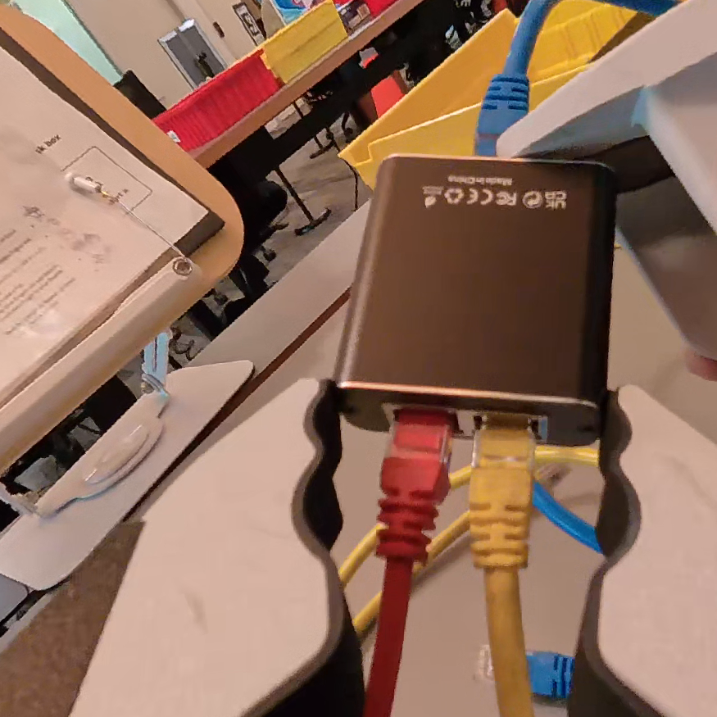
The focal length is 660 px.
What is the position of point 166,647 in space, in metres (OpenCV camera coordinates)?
(-0.021, 0.032, 0.074)

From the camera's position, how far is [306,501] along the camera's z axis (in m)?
0.10

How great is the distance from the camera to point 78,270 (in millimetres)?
460

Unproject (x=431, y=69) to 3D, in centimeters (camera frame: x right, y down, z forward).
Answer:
(28.6, -101.1, 250.3)

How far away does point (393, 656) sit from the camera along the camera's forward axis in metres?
0.11

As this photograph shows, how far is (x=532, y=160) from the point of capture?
5.59 inches

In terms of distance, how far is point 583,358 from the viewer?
0.12 metres

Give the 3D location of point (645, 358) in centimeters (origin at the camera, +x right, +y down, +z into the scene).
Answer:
(13.1, 0.0, 28.6)

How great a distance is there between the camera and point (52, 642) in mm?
76

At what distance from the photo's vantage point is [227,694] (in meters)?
0.07

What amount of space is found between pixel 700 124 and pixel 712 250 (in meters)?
0.04

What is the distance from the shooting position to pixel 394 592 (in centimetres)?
11.7

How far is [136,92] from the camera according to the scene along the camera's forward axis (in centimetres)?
285.9

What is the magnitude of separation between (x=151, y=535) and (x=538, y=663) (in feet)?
0.48
